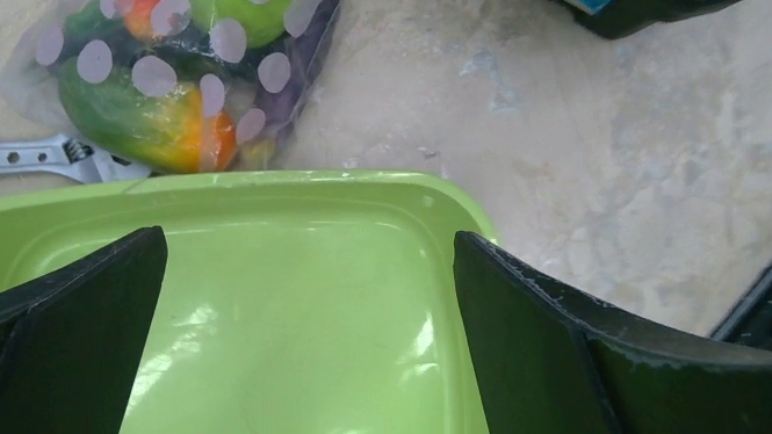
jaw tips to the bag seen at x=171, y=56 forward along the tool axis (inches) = 6
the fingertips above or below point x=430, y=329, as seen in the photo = above
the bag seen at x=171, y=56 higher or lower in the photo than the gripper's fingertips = higher
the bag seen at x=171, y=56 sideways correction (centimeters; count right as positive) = -9
